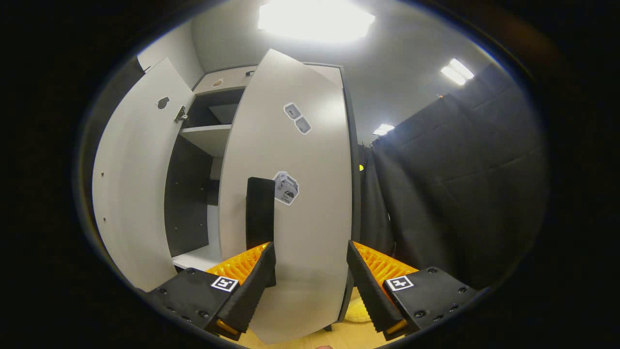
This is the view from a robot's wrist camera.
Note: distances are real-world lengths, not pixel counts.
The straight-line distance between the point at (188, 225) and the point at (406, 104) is 1.969m.
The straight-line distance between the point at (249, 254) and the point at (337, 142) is 0.286m.
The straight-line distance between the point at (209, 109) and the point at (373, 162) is 1.324m.
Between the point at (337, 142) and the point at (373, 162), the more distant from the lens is the point at (373, 162).
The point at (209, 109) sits 0.475m from the camera.
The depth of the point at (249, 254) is 0.122m.
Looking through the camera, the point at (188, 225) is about 0.409m away.
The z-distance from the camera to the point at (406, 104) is 1.208m.
